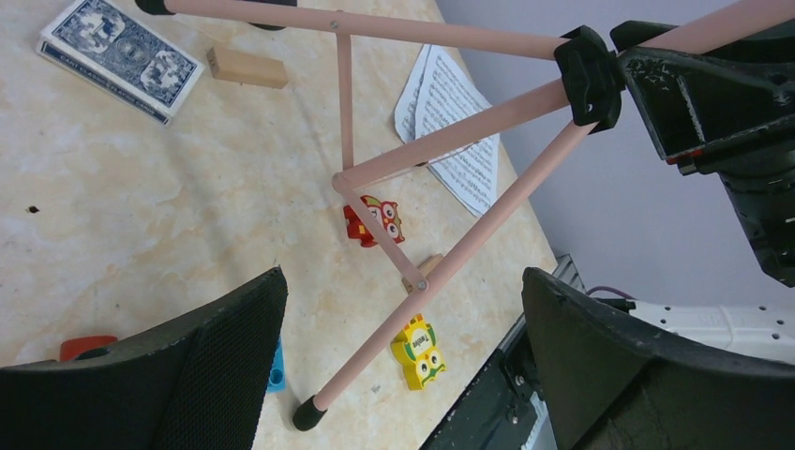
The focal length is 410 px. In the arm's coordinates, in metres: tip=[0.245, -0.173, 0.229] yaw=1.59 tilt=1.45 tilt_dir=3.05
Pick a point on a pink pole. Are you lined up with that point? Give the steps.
Pink pole: pixel (572, 135)
Spot straight below the gripper: (193, 366)
Gap right in the image ≈ 0.108 m
Gap up in the image ≈ 0.116 m
Image right, in the arm's axes = (cos(yaw), sin(yaw)) = (cos(1.59), sin(1.59)) = (-0.019, 1.000)
Image up, in the arm's axes = (-sin(yaw), cos(yaw)) = (-1.000, -0.019)
Move = gap right * image right + gap up * image up = 0.108 * (-0.019, 1.000) + 0.116 * (-1.000, -0.019) = (-0.118, 0.106) m
New position = tip + move = (0.245, -0.173) + (-0.118, 0.106) = (0.127, -0.067) m
Distance to move = sqrt((-0.118)^2 + 0.106^2) = 0.159 m
Lined up (within 0.02 m)? 0.159 >= 0.02, so no
